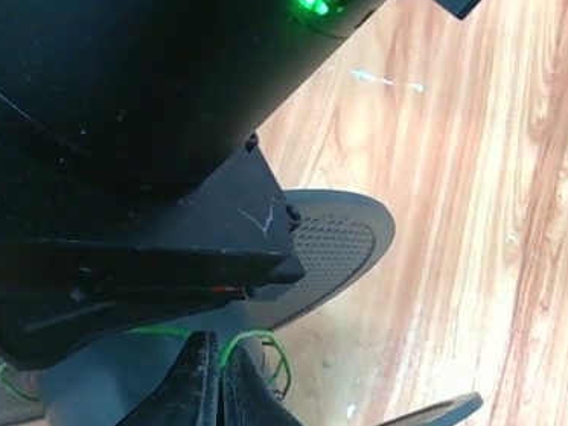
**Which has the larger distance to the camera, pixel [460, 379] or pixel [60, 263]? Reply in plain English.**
Of pixel [460, 379] and pixel [60, 263], the one sitting further away is pixel [460, 379].

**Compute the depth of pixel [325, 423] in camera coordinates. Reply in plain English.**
Along the camera's viewing axis, pixel [325, 423] is 12.9 inches out.

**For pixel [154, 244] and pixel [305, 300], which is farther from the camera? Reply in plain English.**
Between pixel [154, 244] and pixel [305, 300], the one lying at greater depth is pixel [305, 300].

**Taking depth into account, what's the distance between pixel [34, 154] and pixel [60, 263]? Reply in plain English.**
The vector from pixel [34, 154] to pixel [60, 263] has a length of 0.6 inches.

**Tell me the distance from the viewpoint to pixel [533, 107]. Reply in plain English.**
The estimated depth of pixel [533, 107] from the camera is 15.7 inches.

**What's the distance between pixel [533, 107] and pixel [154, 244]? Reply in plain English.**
The estimated distance from pixel [154, 244] to pixel [533, 107] is 13.8 inches.

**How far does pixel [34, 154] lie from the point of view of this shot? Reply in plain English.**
The distance from the camera to pixel [34, 154] is 3.3 inches.

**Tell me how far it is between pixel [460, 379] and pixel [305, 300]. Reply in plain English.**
Measured point to point, pixel [460, 379] and pixel [305, 300] are 5.1 inches apart.

